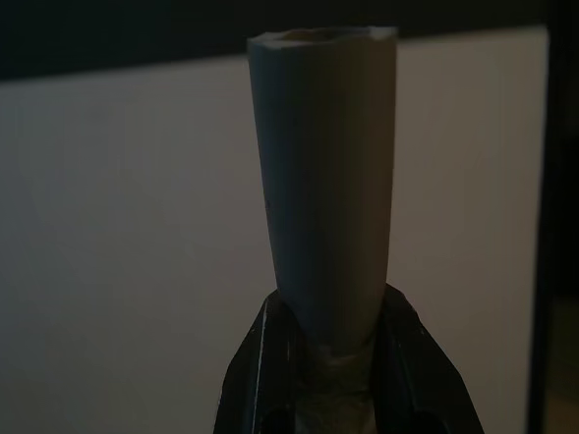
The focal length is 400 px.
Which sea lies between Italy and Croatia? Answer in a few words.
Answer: The Adriatic Sea
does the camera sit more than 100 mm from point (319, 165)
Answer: No.
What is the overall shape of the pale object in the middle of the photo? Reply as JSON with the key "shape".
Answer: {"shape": "cylinder"}
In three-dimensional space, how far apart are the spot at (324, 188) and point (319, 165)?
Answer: About 4 mm.
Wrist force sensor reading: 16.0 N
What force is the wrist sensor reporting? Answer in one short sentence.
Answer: The wrist sensor is reporting a force of 16.0 N.
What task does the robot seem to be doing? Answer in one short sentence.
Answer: It seems to be gripping or picking up a pale, tube-like object.
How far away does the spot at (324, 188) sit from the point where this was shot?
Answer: About 65 mm.
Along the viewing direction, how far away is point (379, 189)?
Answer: About 68 mm.
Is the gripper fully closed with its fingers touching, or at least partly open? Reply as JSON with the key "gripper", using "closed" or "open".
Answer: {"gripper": "open"}
